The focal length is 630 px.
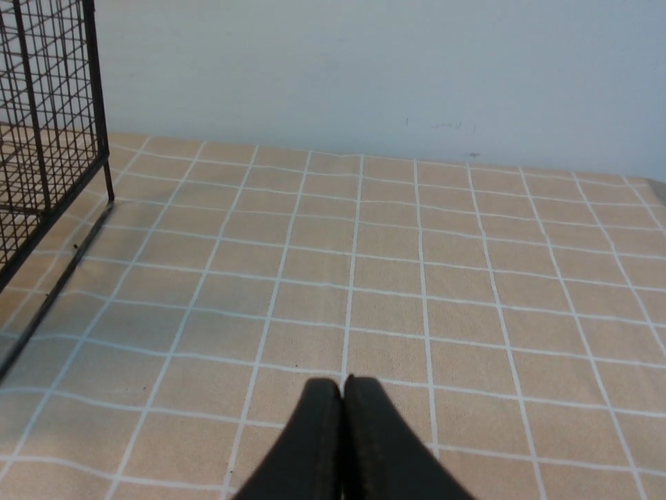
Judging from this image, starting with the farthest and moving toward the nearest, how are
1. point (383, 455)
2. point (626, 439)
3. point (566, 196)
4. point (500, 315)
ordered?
point (566, 196), point (500, 315), point (626, 439), point (383, 455)

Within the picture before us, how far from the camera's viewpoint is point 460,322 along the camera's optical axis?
409 mm

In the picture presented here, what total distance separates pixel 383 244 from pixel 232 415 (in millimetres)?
198

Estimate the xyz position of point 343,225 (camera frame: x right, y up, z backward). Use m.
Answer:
(0.009, 0.020, -0.498)

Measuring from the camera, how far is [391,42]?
0.563 m

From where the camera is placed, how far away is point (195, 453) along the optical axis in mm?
308

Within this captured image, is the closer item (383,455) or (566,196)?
(383,455)

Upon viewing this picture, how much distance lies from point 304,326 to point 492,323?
0.123 m

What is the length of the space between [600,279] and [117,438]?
34.7 centimetres

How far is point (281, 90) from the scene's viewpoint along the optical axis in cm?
59.3

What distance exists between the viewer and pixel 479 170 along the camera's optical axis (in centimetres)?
60.1

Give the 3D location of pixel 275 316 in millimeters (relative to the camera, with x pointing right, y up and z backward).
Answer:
(-37, -42, -399)

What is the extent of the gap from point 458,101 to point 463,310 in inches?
9.83

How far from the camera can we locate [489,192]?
22.30 inches

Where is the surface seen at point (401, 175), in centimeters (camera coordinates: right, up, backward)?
(6.3, 6.8, -57.8)

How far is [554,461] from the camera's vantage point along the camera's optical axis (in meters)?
0.322

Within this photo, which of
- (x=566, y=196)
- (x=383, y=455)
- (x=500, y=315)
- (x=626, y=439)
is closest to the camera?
(x=383, y=455)

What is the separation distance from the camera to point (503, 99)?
59.1cm

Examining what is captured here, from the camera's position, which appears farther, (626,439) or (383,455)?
(626,439)

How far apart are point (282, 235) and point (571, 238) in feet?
0.760

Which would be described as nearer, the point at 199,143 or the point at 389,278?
the point at 389,278

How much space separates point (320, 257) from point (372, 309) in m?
0.066

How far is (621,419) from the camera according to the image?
1.153 feet
